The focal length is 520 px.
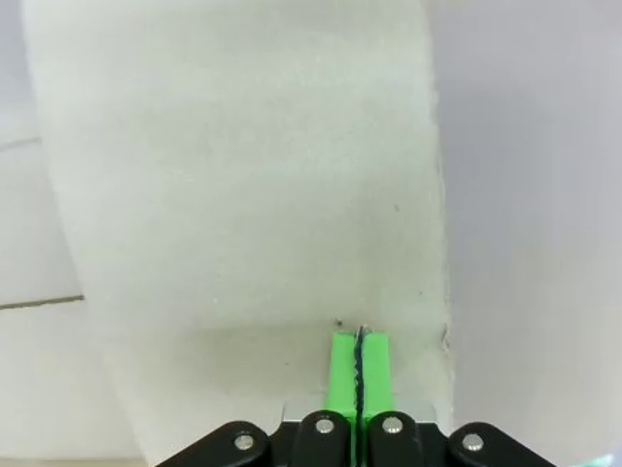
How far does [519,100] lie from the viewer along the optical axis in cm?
26.1

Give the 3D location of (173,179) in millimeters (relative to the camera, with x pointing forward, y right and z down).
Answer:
(151, -41, -16)

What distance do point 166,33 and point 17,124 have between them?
0.159 metres

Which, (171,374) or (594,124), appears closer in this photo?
(171,374)

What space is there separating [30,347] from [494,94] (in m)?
0.312

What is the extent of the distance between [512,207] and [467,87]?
74 mm

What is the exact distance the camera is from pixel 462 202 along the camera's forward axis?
0.908ft

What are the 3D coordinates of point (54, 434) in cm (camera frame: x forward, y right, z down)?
(31.0, -17.8, 13.9)

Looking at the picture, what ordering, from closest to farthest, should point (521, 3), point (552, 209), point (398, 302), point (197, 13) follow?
point (197, 13) → point (398, 302) → point (521, 3) → point (552, 209)

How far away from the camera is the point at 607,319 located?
309 mm

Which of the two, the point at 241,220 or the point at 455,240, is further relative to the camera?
the point at 455,240

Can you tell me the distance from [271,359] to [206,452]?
71 millimetres

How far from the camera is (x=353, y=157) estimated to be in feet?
0.484

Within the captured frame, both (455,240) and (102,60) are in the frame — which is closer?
(102,60)

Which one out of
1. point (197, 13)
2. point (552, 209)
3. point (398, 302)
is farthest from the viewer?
point (552, 209)

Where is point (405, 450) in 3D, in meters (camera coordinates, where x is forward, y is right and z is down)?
(0.094, 0.018, 0.042)

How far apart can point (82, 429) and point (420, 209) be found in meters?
0.281

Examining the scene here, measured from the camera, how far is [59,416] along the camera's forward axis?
305 millimetres

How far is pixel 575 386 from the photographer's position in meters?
0.325

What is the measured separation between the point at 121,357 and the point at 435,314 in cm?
10.9

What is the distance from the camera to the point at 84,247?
0.521ft

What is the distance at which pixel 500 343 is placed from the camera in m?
0.308

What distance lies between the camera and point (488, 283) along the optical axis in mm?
293
